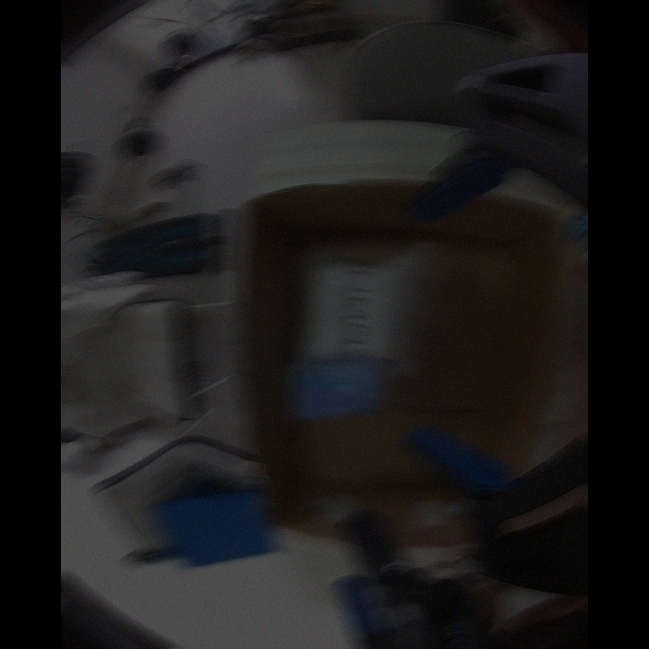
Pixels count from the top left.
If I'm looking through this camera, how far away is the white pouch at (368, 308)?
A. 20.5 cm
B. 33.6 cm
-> A
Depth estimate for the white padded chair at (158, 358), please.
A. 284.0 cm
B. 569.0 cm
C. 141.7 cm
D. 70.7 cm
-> D
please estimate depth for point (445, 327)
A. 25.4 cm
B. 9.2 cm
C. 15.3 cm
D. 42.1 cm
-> A
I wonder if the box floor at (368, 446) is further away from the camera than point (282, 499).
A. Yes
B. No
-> A
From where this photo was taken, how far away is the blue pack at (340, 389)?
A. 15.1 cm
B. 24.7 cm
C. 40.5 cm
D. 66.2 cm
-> B
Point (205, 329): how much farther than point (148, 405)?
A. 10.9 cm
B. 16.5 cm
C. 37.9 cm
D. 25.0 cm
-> C
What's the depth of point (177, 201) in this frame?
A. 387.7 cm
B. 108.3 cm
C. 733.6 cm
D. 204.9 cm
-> B
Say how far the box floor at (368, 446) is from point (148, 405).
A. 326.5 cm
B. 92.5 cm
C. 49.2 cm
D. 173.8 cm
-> B
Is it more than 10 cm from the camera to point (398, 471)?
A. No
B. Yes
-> B
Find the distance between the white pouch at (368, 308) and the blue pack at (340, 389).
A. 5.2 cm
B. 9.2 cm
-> B
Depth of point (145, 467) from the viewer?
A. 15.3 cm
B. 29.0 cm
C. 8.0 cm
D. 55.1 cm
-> D
